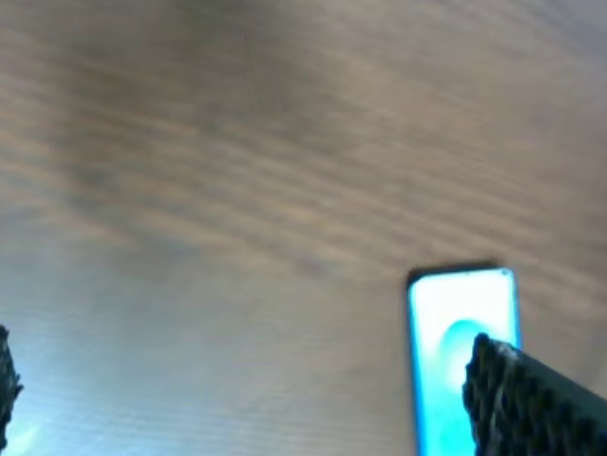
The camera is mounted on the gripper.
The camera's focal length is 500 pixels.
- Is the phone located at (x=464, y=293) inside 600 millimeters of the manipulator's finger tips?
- Yes.
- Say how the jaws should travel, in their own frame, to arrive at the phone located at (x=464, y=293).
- 132 millimeters to the right, 117 millimeters down and 174 millimeters forward.
